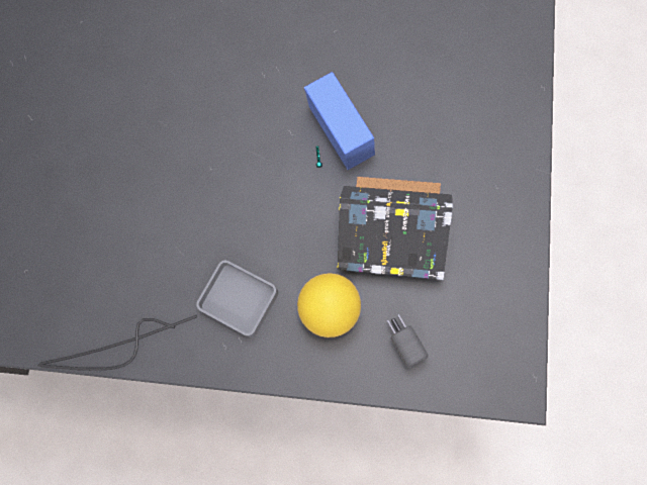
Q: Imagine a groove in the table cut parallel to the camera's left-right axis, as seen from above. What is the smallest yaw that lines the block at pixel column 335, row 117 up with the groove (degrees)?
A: Roughly 61°
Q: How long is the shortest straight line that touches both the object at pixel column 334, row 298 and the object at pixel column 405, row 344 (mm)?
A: Roughly 30 mm
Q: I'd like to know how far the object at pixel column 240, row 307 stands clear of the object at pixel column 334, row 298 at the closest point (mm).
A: Roughly 32 mm
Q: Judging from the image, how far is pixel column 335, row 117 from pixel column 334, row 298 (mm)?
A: Roughly 207 mm
